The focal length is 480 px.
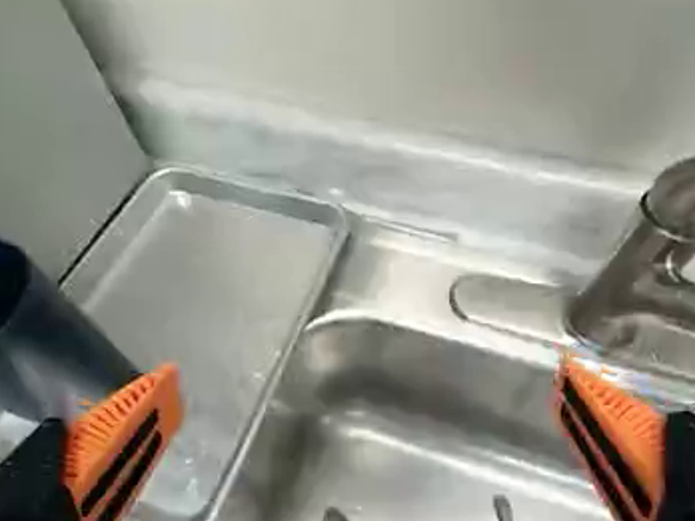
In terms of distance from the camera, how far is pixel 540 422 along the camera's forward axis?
1.563 feet

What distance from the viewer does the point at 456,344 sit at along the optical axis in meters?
0.428

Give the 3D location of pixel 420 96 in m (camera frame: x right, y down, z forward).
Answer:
(0.064, -0.144, 0.421)

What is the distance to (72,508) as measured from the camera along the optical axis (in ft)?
0.387

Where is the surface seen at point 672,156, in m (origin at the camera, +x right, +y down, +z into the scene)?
(0.268, -0.086, 0.385)

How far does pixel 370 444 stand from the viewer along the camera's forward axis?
1.843ft

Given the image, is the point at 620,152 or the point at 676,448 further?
the point at 620,152

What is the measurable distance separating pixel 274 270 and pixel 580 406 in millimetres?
358

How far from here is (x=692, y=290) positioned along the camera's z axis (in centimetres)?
26.8

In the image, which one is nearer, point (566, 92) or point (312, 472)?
point (566, 92)

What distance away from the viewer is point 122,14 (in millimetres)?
460

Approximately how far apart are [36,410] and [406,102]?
1.221 ft

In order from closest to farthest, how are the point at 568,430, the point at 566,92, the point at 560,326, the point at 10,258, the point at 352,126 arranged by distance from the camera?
the point at 568,430
the point at 10,258
the point at 566,92
the point at 560,326
the point at 352,126

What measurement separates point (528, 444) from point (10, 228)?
53.6cm

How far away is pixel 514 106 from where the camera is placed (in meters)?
0.398

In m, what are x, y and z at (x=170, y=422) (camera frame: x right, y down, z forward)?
(-0.066, 0.060, 0.179)

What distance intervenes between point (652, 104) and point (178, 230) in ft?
1.493

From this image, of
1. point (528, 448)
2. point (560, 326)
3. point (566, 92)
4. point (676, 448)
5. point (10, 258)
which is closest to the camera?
point (676, 448)

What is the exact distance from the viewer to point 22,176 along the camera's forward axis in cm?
38.8

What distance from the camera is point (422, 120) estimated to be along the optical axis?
441mm

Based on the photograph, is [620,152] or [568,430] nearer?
[568,430]

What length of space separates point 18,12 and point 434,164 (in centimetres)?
34.5

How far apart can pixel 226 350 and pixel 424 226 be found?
23.2 centimetres
